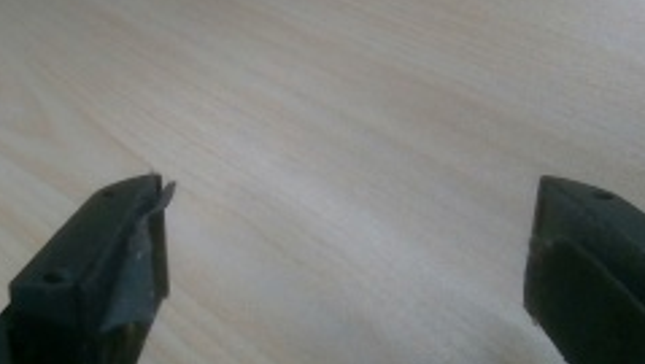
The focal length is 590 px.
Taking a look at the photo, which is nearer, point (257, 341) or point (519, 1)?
point (257, 341)

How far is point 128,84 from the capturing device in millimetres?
183

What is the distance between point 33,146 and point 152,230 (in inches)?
4.17

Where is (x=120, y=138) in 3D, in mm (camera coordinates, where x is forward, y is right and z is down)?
(172, -61, -13)

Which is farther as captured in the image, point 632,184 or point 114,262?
point 632,184

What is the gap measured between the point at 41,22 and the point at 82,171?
2.90 inches

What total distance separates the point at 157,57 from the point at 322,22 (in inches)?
2.15

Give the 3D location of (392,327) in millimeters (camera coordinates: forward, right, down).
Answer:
(132, 15, 32)

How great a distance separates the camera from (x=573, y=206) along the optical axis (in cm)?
8.5

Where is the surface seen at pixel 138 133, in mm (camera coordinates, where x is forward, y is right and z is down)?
(172, -55, -14)

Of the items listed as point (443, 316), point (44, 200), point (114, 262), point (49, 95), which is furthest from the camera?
point (49, 95)

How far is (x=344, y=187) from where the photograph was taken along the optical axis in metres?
0.153

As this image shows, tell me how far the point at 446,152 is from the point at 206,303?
0.236 ft

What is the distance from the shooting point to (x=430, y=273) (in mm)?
138

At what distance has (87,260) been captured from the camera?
2.77 inches

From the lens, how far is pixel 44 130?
0.585ft

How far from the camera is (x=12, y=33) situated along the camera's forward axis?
20.5 centimetres

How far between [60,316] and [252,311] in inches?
2.99

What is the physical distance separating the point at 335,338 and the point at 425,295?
0.88 inches

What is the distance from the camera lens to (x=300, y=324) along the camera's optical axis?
0.444 feet

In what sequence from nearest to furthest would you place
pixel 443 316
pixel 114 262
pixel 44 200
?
pixel 114 262 < pixel 443 316 < pixel 44 200

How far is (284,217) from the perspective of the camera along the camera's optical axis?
151mm

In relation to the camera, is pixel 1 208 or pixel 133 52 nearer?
pixel 1 208
